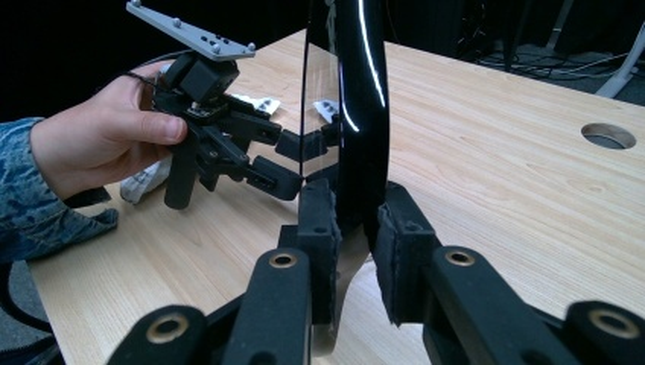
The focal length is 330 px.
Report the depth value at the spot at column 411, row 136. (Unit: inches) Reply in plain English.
From where the picture was taken, the spot at column 411, row 136 is about 15.7 in away.
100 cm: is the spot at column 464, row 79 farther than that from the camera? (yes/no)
No
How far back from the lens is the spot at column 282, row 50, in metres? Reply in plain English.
The camera is separated from the spot at column 282, row 50 by 0.617 m.
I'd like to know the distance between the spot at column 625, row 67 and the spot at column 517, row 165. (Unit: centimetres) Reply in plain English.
The segment joining the spot at column 625, row 67 and the spot at column 517, row 165 has a length of 176.3 cm.
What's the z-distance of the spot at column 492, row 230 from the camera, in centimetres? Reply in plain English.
Seen from the camera, the spot at column 492, row 230 lies at a depth of 29.2 cm.
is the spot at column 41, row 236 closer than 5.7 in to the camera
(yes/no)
No
